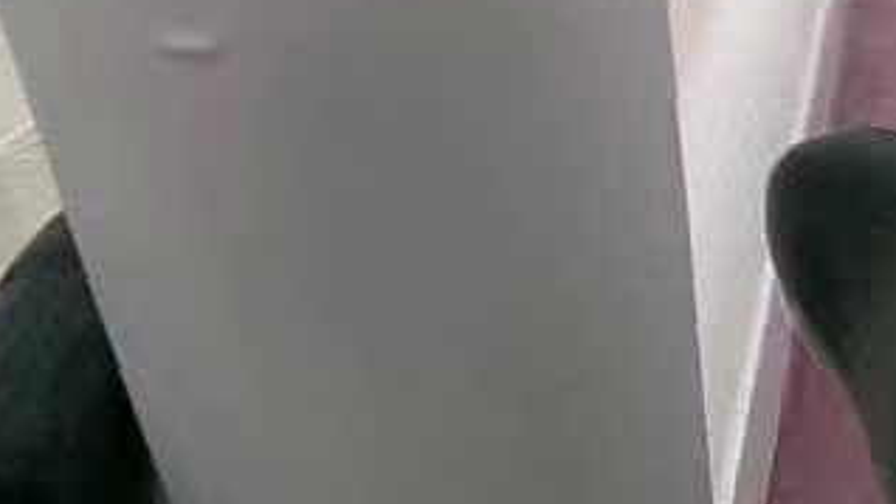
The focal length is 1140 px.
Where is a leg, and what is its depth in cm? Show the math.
Location: (339, 35)
Opposite edges: (30, 97), (667, 39)
Size in the image = sqrt((667 - 30)**2 + (97 - 39)**2) = 640 px
Actual size ~ 3.6 cm
Depth = focal length * actual size / size in the image = 1140 * 3.6 / 640 = 6.4 cm
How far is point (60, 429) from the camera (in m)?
0.06
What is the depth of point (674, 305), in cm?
6.9
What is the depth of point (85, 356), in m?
0.07
